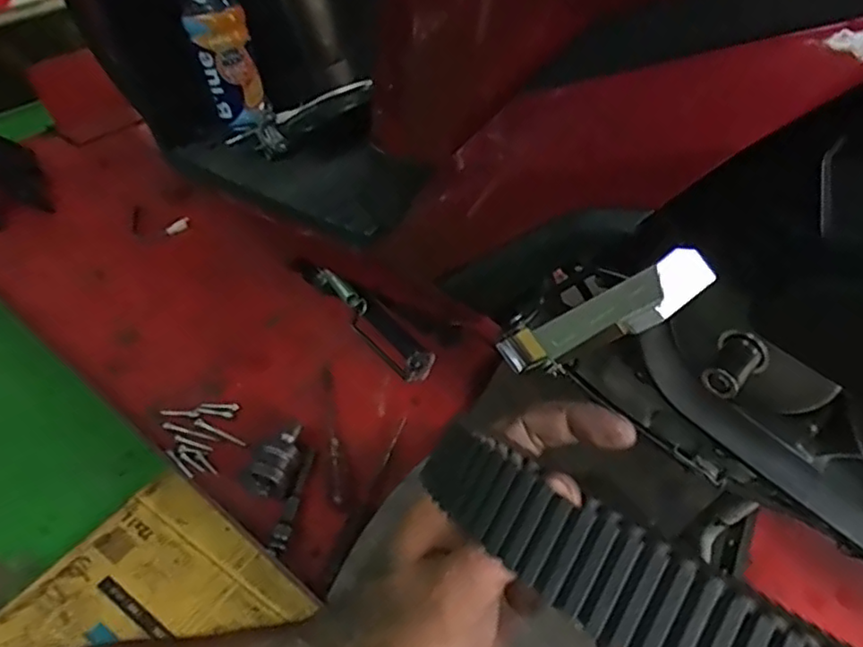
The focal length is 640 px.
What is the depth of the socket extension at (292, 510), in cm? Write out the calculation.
Edge pixels: (314, 451), (272, 555)
Actual span ~ 11.7 cm
Span in the image = sqrt((314 - 272)**2 + (555 - 451)**2) = 112 px
Depth = focal length * actual span / span in the image = 640 * 11.7 / 112 = 66.9 cm
